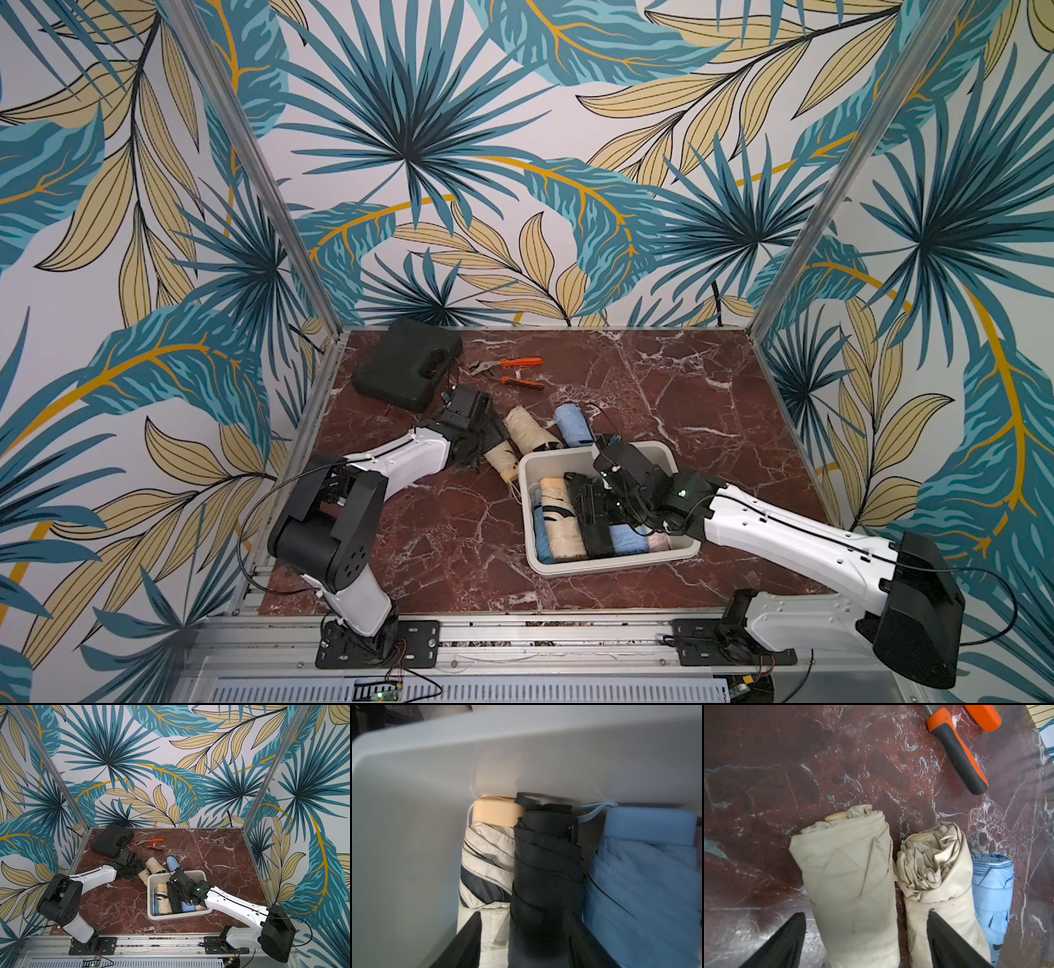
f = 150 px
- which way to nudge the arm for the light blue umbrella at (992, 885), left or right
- Right!
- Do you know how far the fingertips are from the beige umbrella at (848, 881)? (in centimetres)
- Estimated at 3.3 centimeters.
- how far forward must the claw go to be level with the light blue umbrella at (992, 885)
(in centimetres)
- About 7.0 centimeters, forward only.
